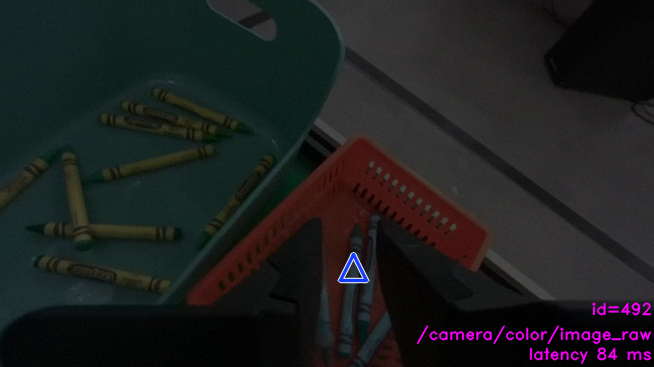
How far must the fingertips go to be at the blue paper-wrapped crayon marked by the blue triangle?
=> 131 millimeters
